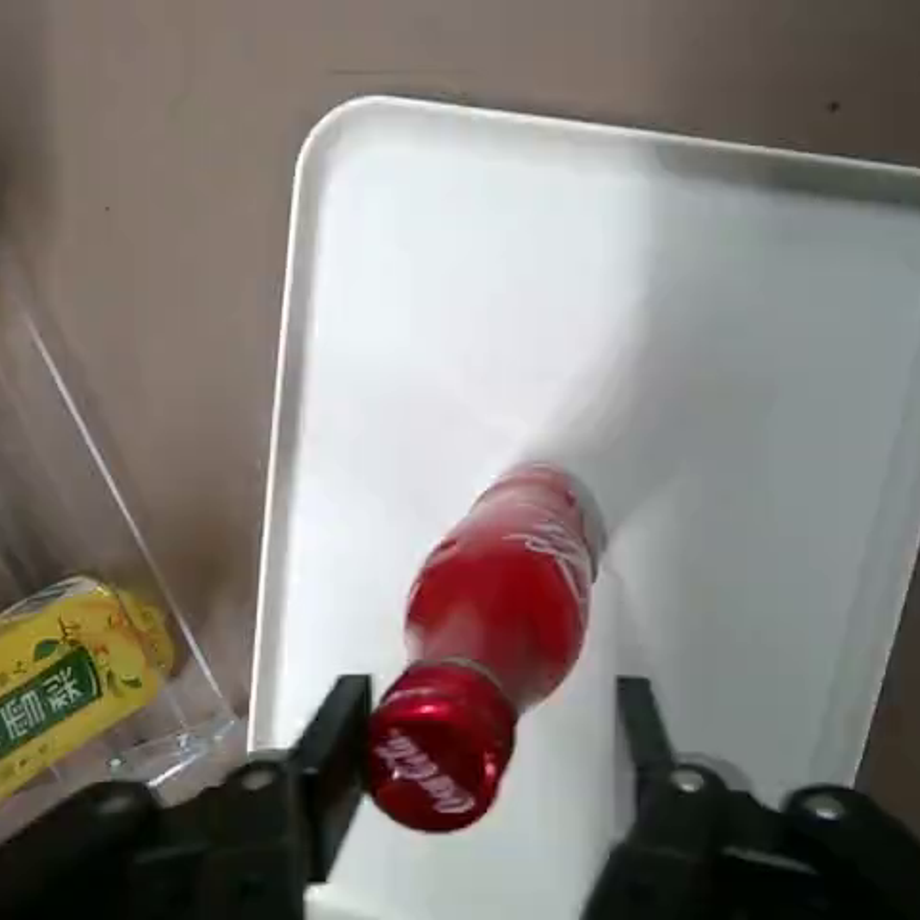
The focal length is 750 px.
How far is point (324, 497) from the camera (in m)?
0.33
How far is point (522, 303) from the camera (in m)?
0.30
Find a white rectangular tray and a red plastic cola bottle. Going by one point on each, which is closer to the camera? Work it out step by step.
White rectangular tray: pixel (727, 330), depth ≈ 29.5 cm
Red plastic cola bottle: pixel (497, 618), depth ≈ 18.0 cm
Compare the depths: 18.0 < 29.5
Closer to the camera: red plastic cola bottle
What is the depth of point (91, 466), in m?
0.34
